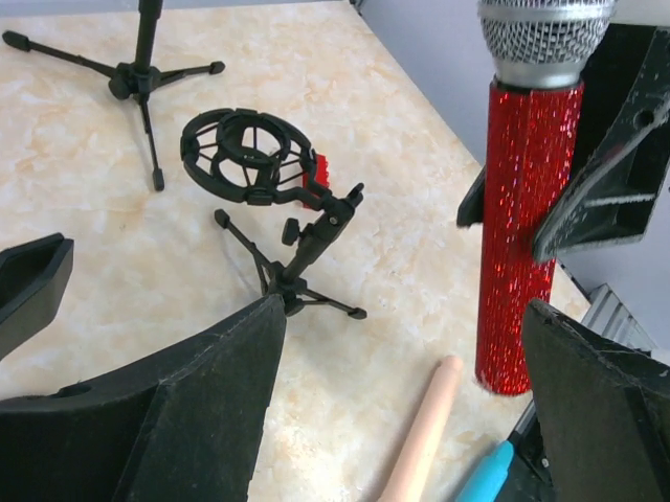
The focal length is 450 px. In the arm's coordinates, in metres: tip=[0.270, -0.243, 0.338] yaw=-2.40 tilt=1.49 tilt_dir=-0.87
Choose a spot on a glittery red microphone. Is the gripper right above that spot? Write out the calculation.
Glittery red microphone: at (543, 33)
Spot straight below the gripper: (210, 462)
Offset right in the image ≈ 0.022 m
Offset up in the image ≈ 0.086 m
Image right, in the arm's axes = (cos(yaw), sin(yaw)) = (cos(-2.40), sin(-2.40)) = (-0.737, -0.675)
Image up, in the arm's axes = (-sin(yaw), cos(yaw)) = (0.675, -0.737)
Move = offset right × image right + offset up × image up = 0.022 × (-0.737, -0.675) + 0.086 × (0.675, -0.737) = (0.042, -0.078) m
Goal = tip + move = (0.270, -0.243) + (0.042, -0.078) = (0.312, -0.321) m
Length of the move = √(0.042² + (-0.078)²) = 0.089 m
Lined up (within 0.02 m)? 0.089 ≥ 0.02, so no
